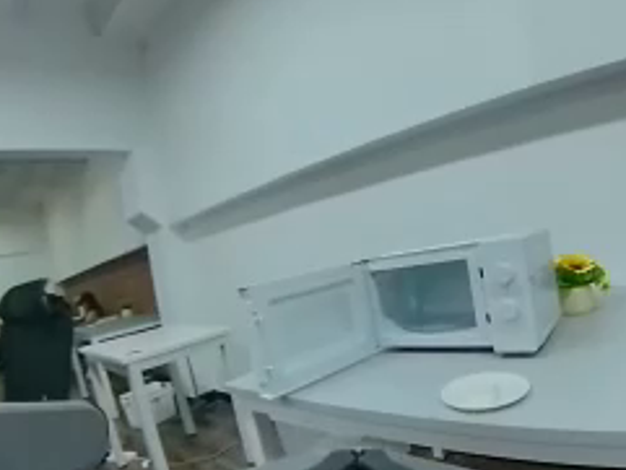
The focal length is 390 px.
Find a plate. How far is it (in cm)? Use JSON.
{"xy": [497, 390], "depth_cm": 64.1}
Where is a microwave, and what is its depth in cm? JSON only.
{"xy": [484, 292], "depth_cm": 85.0}
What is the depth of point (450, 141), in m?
1.589
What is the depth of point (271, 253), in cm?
235.6
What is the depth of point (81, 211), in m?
4.298
